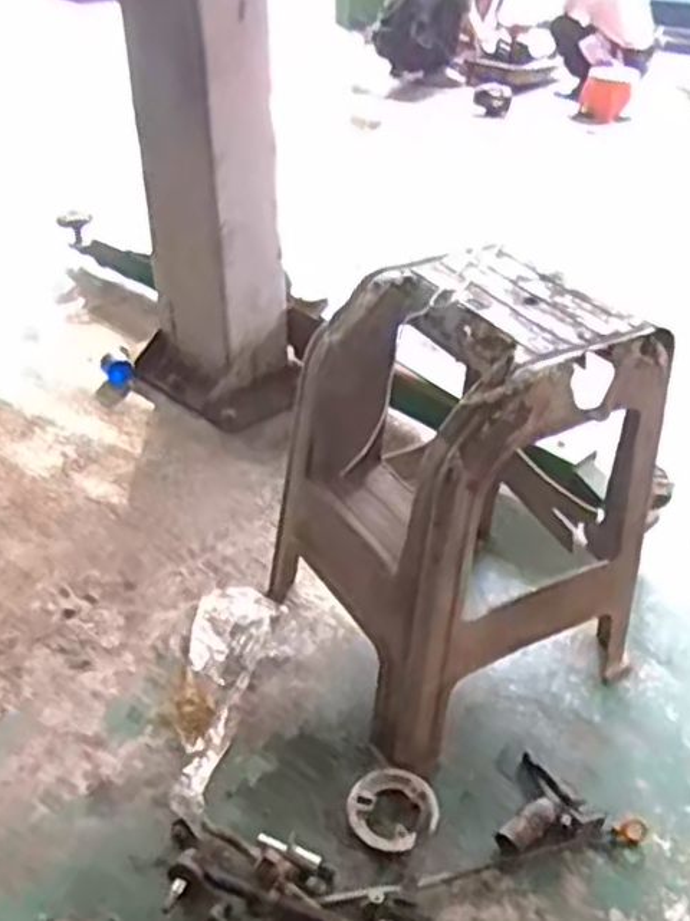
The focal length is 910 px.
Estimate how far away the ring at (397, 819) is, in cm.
124.8
